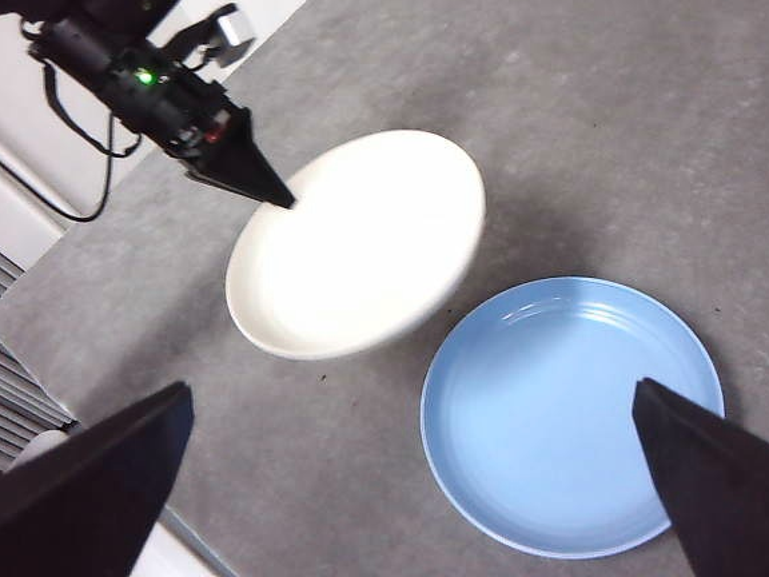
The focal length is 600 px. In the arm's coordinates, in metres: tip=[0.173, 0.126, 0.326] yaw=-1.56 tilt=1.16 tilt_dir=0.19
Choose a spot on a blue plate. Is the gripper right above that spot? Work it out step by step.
Blue plate: pixel (572, 414)
Spot straight below the gripper: below the picture
Error right in the picture ≈ 0.005 m
Error up in the picture ≈ 0.143 m
Picture right, in the arm's axes = (cos(yaw), sin(yaw)) = (cos(-1.56), sin(-1.56)) = (0.011, -1.000)
Picture up, in the arm's axes = (-sin(yaw), cos(yaw)) = (1.000, 0.011)
Move = error right * picture right + error up * picture up = 0.005 * (0.011, -1.000) + 0.143 * (1.000, 0.011) = (0.143, -0.003) m
New position = tip + move = (0.173, 0.126) + (0.143, -0.003) = (0.316, 0.123) m
Length of the move = sqrt(0.143^2 + (-0.003)^2) = 0.143 m
Lined up (within 0.02 m)? 0.143 >= 0.02, so no
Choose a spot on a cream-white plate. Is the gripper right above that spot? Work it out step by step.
Cream-white plate: pixel (363, 243)
Spot straight below the gripper: below the picture
Error right in the picture ≈ -0.109 m
Error up in the picture ≈ 0.245 m
Picture right, in the arm's axes = (cos(yaw), sin(yaw)) = (cos(-1.56), sin(-1.56)) = (0.011, -1.000)
Picture up, in the arm's axes = (-sin(yaw), cos(yaw)) = (1.000, 0.011)
Move = error right * picture right + error up * picture up = -0.109 * (0.011, -1.000) + 0.245 * (1.000, 0.011) = (0.244, 0.112) m
New position = tip + move = (0.173, 0.126) + (0.244, 0.112) = (0.417, 0.238) m
Length of the move = sqrt(0.244^2 + 0.112^2) = 0.268 m
Lined up (within 0.02 m)? 0.268 >= 0.02, so no
